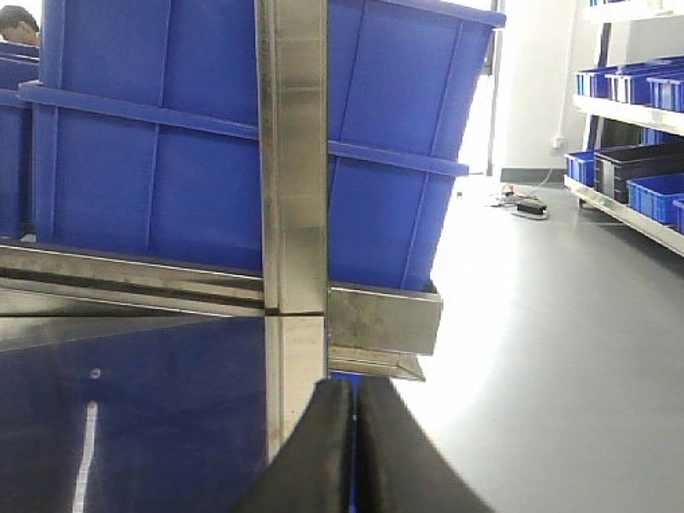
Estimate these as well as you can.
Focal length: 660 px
Query: From the camera, how far is the point at (32,459)?
Result: 0.427 meters
Query: Who's closer to the camera, the point at (423,101) or the point at (277,42)?
Result: The point at (277,42)
Query: Depth to the point at (327,54), please.
Result: 0.599 meters
Query: Does the gap between the lens and the point at (579,431) exceed 1 meter?
Result: Yep
